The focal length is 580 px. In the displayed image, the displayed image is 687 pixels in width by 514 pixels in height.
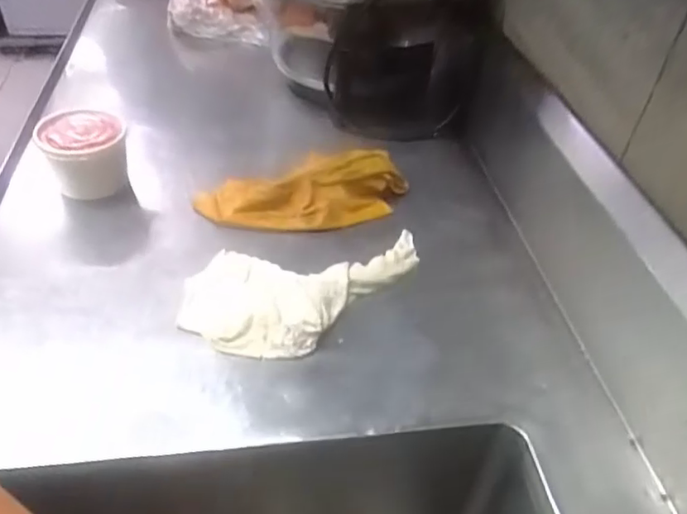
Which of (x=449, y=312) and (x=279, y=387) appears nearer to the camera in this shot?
(x=279, y=387)

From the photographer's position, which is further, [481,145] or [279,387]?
[481,145]

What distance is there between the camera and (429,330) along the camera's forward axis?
2.025 ft

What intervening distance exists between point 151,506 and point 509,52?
675 millimetres

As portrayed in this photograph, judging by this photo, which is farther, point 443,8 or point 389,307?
point 443,8

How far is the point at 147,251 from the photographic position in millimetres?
692

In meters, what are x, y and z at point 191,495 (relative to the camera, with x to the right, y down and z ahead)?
(-0.145, 0.228, 0.550)

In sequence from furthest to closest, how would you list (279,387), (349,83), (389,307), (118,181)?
(349,83) → (118,181) → (389,307) → (279,387)

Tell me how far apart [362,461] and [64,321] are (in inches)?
13.84

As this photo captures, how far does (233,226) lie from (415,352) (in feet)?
0.936

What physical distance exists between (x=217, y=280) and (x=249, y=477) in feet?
0.713

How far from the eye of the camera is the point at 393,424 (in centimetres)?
53.7

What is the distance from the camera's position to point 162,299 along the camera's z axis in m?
0.644

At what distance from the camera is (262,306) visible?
59.4 cm

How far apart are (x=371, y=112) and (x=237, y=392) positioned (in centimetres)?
59.3

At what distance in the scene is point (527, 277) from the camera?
2.275 ft

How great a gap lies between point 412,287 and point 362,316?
8.3 centimetres

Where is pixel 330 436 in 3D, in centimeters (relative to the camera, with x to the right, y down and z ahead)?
(-1.2, 16.5, 52.9)

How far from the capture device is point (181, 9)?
117.2 cm

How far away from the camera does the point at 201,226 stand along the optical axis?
72.2 cm

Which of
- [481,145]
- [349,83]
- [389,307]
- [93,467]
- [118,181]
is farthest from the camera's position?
[349,83]

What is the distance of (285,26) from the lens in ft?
2.969

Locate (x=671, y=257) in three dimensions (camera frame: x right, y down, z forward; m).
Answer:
(0.576, 0.001, 1.011)
